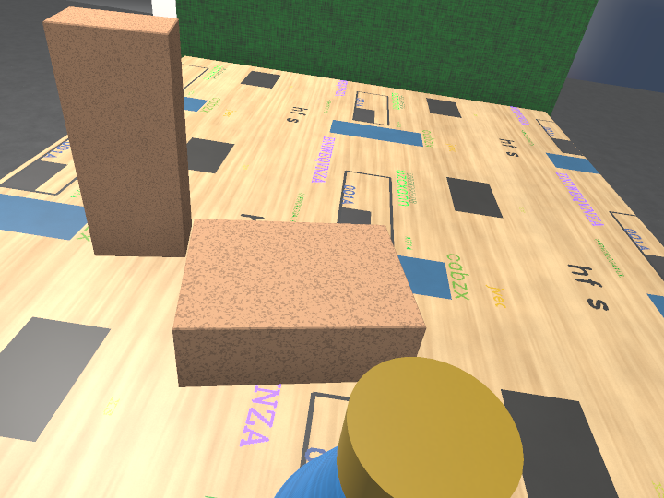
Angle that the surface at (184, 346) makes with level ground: 90°
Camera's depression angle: 36°
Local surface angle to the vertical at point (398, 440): 90°
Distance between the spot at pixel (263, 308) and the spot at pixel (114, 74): 18 cm
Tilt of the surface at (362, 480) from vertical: 0°
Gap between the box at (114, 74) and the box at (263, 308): 2 cm
